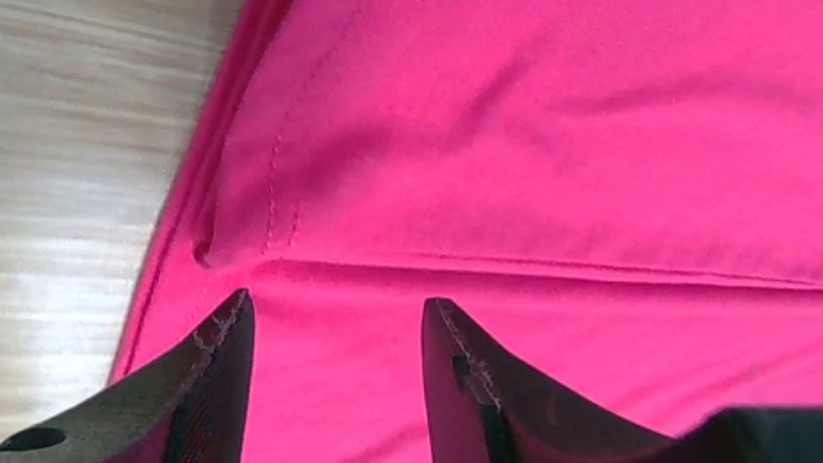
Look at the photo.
Input: How far do I need to slide sideways to line up with the red cloth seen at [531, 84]? Answer in a sentence.
Output: The left-right offset of the red cloth with respect to the end effector is 1.9 inches to the right.
Input: How far ahead of the fingertips, in the direction they point, is the red cloth? Answer in a sentence.
Output: For the fingertips to be even with the red cloth, the arm must advance 2.2 inches.
